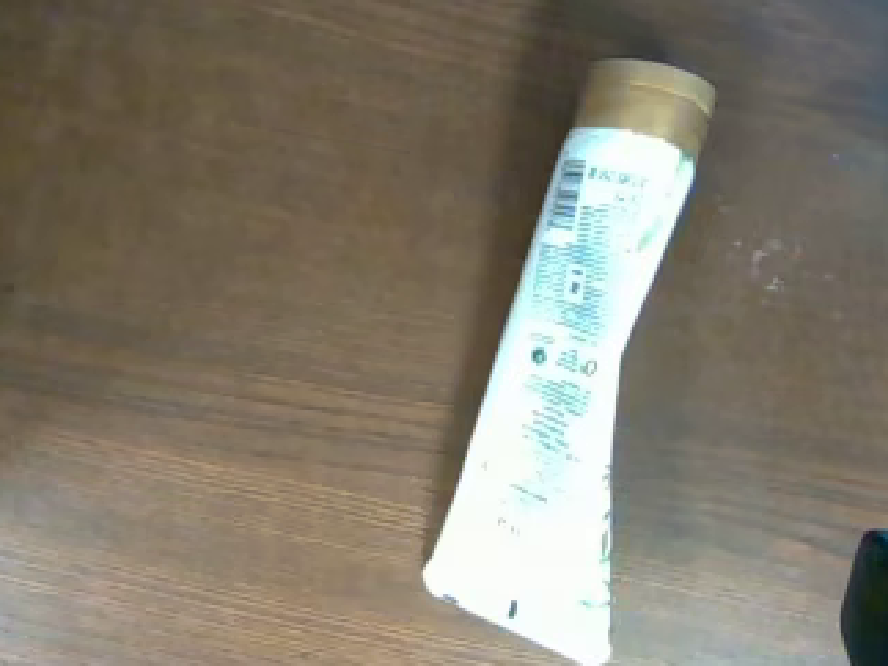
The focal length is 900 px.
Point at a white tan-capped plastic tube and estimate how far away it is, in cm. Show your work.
Location: (523, 549)
Edges: (513, 631), (621, 61)
Span in pixels = √((621 - 513)² + (631 - 61)²) = 580 px
Physical span ≈ 21.1 cm
Depth = focal length · physical span / span in pixels = 900 · 21.1 / 580 = 32.7 cm
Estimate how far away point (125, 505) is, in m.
0.353
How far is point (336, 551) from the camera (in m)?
0.354
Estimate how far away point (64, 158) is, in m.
0.354
